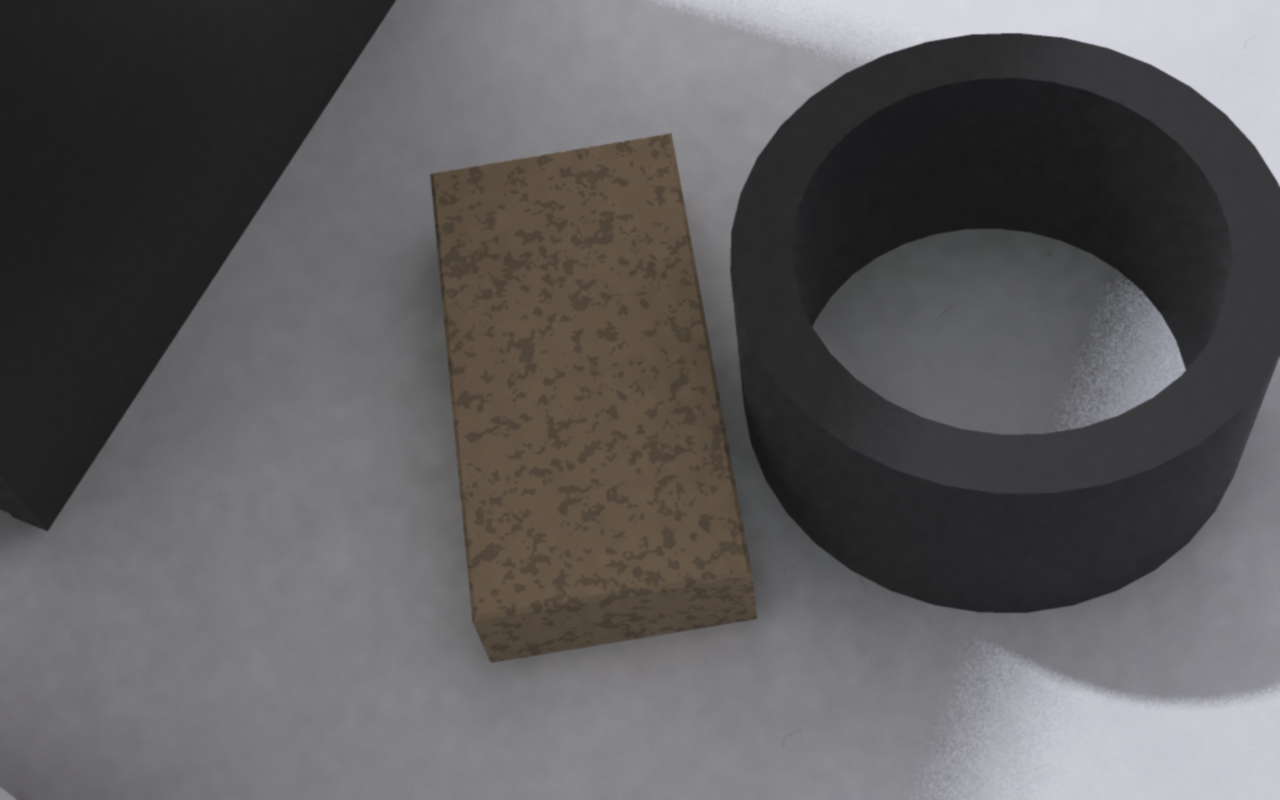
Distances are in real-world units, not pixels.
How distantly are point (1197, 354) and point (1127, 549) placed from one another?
0.156 feet

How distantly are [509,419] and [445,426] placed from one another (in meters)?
0.029

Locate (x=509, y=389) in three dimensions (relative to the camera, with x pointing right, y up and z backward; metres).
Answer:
(-0.025, 0.002, -0.349)

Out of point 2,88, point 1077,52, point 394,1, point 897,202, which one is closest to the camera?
point 2,88

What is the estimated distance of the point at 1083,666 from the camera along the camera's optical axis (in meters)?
0.332

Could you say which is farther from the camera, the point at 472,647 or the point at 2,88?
the point at 472,647

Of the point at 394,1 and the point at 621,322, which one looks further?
the point at 394,1

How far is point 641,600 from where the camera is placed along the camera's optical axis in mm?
328

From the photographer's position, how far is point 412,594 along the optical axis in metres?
0.352

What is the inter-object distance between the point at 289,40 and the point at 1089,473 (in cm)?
19.7

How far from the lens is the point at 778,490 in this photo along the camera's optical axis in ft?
1.150

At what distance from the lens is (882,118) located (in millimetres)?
342

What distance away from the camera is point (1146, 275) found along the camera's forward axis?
0.365 meters

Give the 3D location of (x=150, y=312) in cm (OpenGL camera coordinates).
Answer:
(-10.1, 1.8, -37.7)

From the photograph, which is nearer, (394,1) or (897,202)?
(897,202)

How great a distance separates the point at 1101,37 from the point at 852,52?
0.055 m

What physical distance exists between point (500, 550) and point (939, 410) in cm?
9.3

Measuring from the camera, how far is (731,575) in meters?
0.325

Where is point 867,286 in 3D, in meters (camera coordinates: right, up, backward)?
(0.047, 0.023, -0.377)

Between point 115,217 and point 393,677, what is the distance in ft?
0.341

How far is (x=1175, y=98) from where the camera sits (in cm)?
33.4

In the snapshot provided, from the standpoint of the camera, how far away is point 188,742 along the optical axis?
1.120ft

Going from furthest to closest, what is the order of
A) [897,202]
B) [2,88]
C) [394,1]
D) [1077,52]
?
[394,1] → [897,202] → [1077,52] → [2,88]
